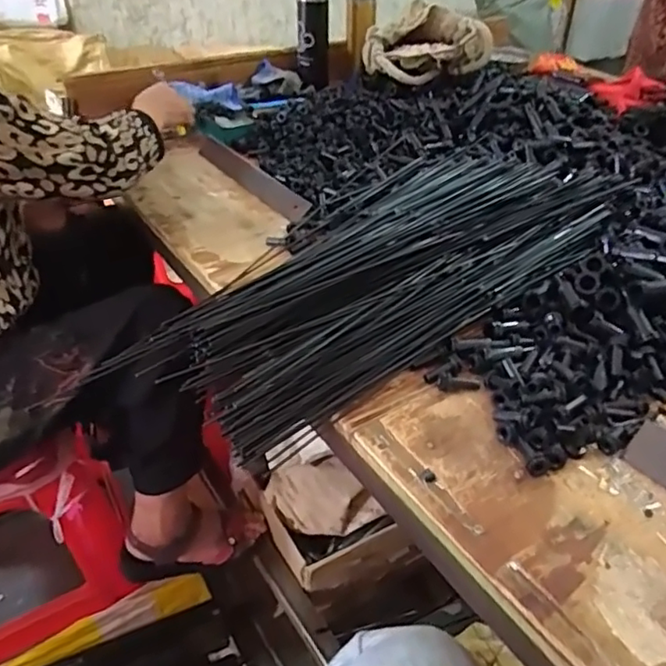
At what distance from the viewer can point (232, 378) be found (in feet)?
1.802

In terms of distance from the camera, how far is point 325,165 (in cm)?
88.9

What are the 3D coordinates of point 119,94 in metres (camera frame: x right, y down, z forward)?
(-0.395, -0.442, 1.105)

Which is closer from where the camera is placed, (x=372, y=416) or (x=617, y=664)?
(x=617, y=664)

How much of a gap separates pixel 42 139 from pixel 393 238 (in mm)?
421

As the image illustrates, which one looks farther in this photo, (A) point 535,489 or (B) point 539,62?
(B) point 539,62

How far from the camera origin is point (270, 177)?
0.886 meters

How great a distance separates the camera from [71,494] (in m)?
0.915

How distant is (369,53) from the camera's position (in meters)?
1.143

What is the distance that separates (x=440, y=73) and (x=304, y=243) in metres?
0.606

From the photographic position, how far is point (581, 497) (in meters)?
0.465

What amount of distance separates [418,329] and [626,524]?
25.2cm

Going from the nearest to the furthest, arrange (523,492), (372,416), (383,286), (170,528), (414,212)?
(523,492) < (372,416) < (383,286) < (414,212) < (170,528)

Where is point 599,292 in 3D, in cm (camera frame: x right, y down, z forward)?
(27.4, -4.2, 60.8)

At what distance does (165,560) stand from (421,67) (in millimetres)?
985

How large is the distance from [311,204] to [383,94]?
16.66 inches

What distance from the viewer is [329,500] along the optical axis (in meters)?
1.016

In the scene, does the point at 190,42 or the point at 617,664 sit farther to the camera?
the point at 190,42

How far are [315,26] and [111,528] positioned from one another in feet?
3.311

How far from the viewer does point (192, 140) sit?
3.325 feet

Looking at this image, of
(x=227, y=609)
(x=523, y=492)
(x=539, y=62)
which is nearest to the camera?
(x=523, y=492)

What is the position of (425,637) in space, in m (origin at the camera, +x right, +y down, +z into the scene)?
(0.072, 0.237, 0.464)

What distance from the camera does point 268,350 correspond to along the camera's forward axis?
0.567 m
